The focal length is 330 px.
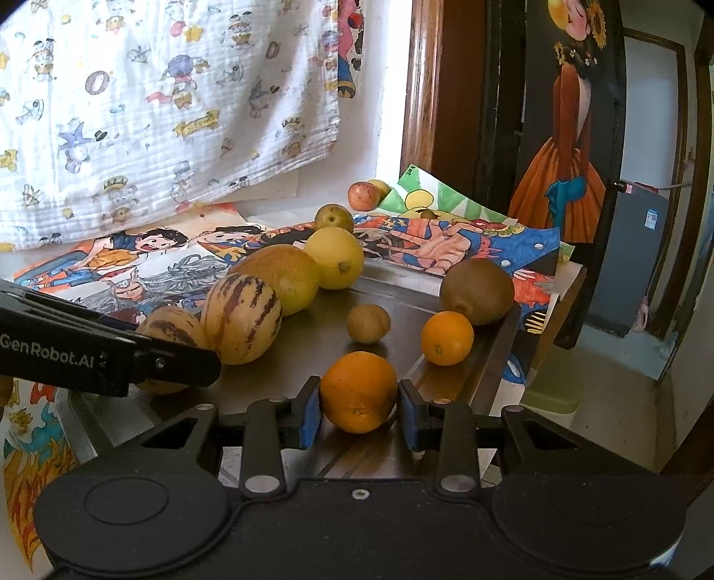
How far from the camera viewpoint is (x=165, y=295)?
0.857 feet

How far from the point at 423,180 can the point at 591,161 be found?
80.3cm

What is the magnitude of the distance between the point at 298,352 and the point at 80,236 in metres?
0.380

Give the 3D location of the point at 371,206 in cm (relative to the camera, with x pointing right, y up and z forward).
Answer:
(2.2, 19.9, 63.7)

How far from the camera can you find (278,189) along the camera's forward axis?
566mm

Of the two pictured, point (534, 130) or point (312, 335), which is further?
point (534, 130)

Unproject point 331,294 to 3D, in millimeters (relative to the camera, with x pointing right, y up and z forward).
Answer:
(-25, 11, 284)

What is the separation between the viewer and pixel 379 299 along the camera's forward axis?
0.279m

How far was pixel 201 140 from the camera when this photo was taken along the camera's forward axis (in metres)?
0.398

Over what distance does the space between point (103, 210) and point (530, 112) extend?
3.312 feet

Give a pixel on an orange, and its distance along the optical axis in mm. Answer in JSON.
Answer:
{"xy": [358, 391], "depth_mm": 123}

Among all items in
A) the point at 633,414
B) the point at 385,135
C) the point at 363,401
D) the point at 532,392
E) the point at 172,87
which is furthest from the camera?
the point at 633,414

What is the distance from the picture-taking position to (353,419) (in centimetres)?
12.3

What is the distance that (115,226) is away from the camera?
1.182 feet

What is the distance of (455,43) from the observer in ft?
1.756

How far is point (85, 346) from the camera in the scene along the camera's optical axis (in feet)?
0.248

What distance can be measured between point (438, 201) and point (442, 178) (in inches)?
3.46

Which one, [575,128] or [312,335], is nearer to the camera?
[312,335]

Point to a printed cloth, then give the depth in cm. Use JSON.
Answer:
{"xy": [156, 112], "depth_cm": 33.0}
